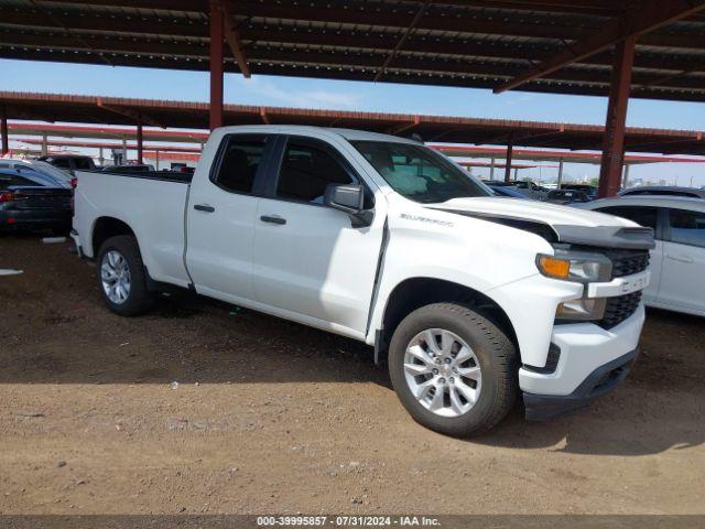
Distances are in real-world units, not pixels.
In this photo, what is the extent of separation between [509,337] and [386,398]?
1192 millimetres

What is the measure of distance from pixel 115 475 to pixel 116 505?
302mm

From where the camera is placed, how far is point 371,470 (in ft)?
10.8

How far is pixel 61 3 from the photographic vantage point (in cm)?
1185

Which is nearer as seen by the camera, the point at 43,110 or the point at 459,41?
the point at 459,41

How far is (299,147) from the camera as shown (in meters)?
4.68

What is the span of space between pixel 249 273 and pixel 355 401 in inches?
54.2

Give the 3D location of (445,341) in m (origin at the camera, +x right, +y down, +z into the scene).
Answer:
(0.60, 0.49, 3.66)

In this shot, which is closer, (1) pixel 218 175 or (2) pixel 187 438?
(2) pixel 187 438

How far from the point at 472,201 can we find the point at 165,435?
102 inches

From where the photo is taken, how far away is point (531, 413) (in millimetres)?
3367

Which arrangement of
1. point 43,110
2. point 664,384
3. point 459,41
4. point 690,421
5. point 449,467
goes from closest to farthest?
point 449,467
point 690,421
point 664,384
point 459,41
point 43,110

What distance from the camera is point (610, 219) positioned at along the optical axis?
12.8ft

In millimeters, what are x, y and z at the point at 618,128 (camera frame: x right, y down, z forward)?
(5703, -2917, 12148)

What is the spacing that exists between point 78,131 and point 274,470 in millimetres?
44194

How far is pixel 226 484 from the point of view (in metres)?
3.08

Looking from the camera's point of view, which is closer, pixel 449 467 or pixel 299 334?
pixel 449 467

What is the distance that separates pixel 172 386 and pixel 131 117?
81.5 feet

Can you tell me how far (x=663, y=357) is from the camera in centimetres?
559

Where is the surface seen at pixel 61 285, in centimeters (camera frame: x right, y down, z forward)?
(-381, 28, 741)

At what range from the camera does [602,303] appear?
340cm

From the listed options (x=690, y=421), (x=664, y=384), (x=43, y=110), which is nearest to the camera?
(x=690, y=421)

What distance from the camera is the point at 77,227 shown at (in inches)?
253
